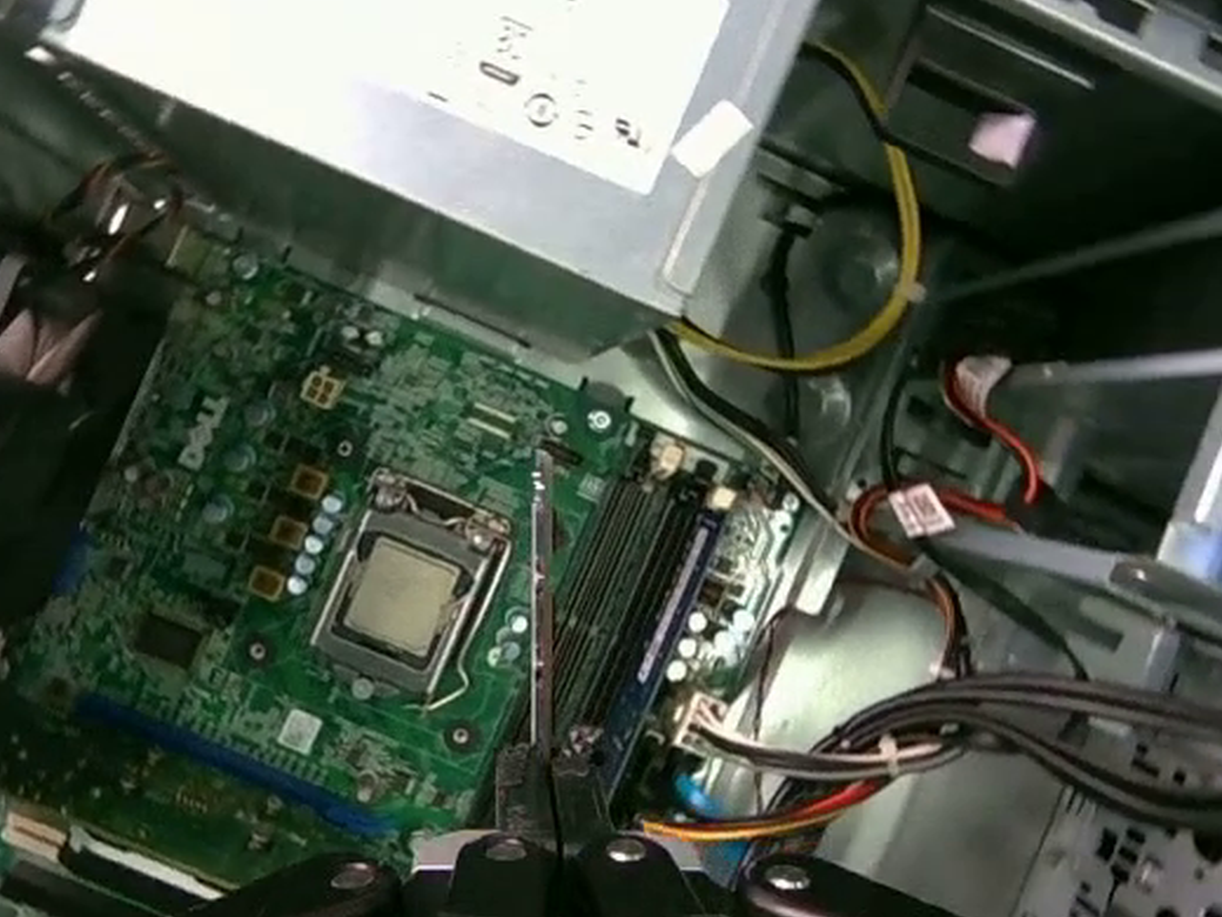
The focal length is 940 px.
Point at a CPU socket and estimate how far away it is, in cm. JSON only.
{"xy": [417, 579], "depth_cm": 31.5}
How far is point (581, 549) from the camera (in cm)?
31.9
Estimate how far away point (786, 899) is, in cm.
10.7
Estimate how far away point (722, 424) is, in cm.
32.1
